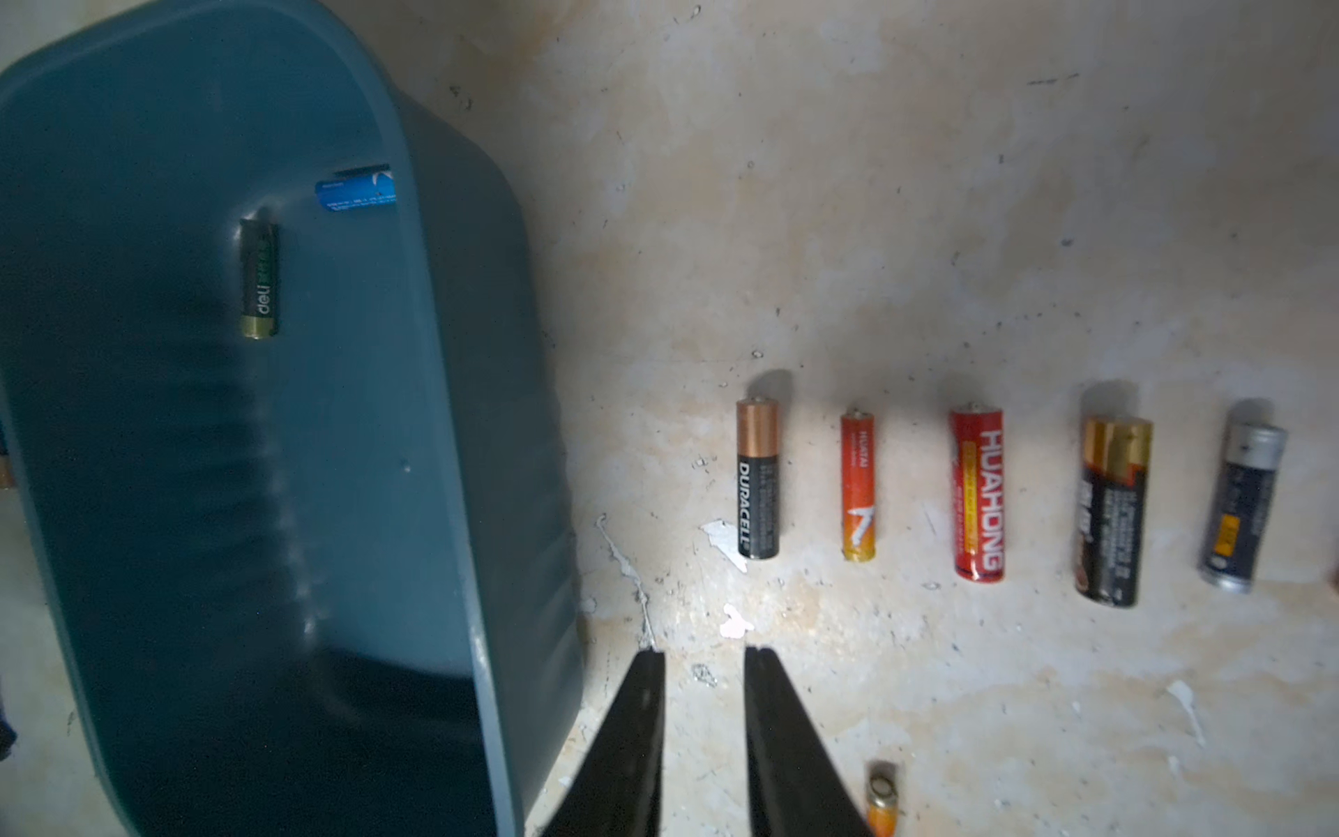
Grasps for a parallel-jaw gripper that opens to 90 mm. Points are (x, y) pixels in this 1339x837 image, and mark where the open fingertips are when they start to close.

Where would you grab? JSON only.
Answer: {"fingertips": [[707, 472], [812, 476]]}

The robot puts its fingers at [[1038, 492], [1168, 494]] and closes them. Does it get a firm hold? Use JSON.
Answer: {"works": true}

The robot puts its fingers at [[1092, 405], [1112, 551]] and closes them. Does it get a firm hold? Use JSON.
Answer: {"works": false, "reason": "finger_hits_object"}

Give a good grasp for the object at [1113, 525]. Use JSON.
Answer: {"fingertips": [[1034, 502], [1172, 505]]}

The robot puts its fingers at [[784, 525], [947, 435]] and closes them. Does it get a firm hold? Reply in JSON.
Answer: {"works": false, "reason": "blocked"}

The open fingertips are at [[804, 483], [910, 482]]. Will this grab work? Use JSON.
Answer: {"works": true}

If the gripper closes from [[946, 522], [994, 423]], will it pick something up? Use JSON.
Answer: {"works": false, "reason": "too_narrow"}

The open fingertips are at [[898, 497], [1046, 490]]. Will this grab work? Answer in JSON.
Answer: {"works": true}

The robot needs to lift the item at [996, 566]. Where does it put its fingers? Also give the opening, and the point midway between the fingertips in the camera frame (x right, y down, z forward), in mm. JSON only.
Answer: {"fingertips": [[909, 489], [1034, 484]], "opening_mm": 34, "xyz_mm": [88, 22, 143]}

